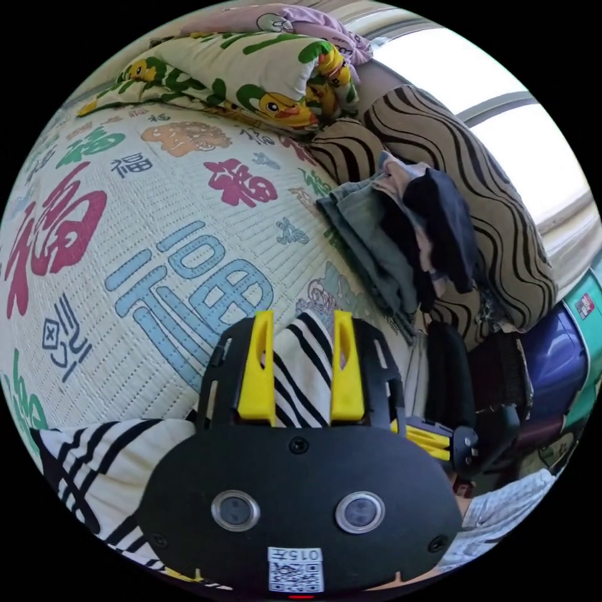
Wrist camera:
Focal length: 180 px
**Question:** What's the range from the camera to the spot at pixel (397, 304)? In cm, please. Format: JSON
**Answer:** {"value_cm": 31.8}

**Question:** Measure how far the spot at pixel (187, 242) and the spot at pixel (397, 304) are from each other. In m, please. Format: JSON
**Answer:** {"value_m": 0.353}

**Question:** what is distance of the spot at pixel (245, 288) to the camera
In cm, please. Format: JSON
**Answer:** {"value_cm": 17.6}

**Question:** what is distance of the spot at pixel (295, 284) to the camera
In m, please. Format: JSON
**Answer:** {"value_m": 0.218}

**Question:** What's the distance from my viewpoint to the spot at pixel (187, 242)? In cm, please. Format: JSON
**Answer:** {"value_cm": 15.1}

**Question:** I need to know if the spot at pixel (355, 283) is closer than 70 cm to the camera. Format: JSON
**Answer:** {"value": true}

